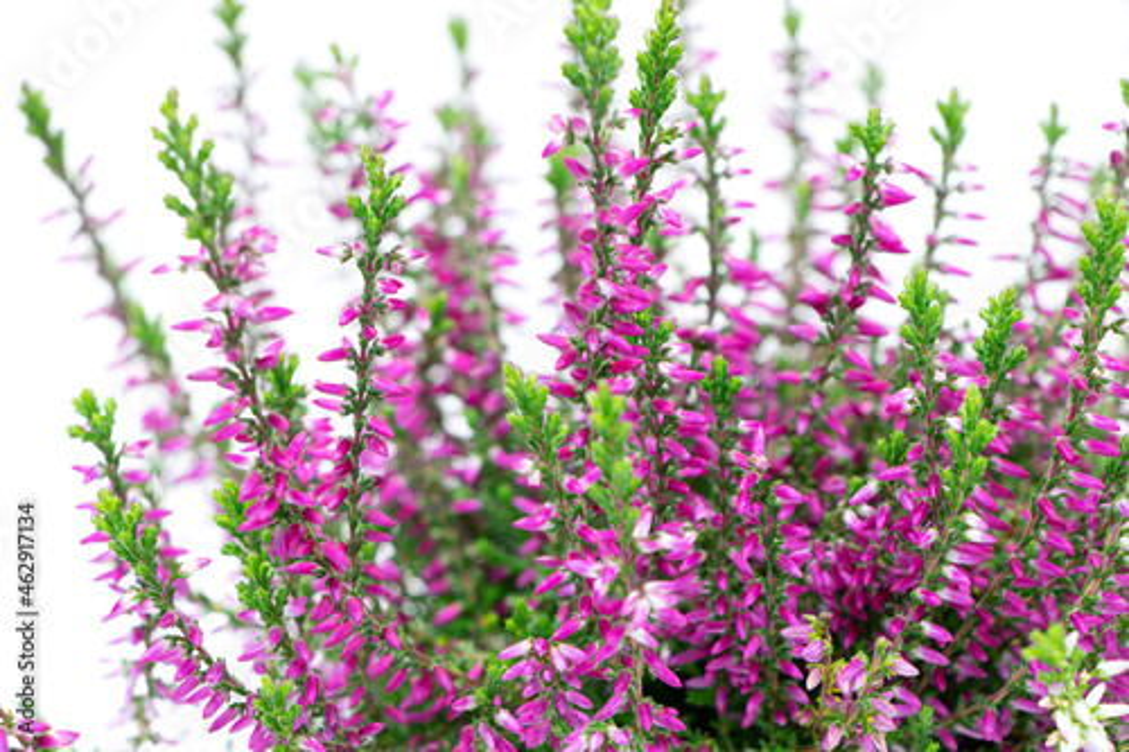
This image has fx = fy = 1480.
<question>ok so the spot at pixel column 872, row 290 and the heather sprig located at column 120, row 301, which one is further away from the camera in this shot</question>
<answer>the heather sprig located at column 120, row 301</answer>
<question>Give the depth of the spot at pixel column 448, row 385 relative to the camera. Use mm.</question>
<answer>340 mm</answer>
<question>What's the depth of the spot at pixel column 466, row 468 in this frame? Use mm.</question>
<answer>343 mm</answer>
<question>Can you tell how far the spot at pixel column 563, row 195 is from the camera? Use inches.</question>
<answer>13.6 in</answer>
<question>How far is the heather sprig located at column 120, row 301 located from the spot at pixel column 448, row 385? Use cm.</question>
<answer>7.6 cm</answer>
